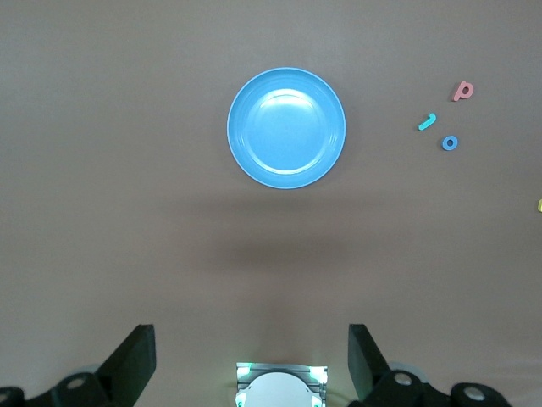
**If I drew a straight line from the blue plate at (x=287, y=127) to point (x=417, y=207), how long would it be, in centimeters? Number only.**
27.6

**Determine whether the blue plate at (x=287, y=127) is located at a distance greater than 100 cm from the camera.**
Nope

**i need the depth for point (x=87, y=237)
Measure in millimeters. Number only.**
643

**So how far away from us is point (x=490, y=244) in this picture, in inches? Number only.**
23.8

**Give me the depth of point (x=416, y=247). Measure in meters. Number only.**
0.614

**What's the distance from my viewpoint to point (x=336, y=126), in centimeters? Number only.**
55.0

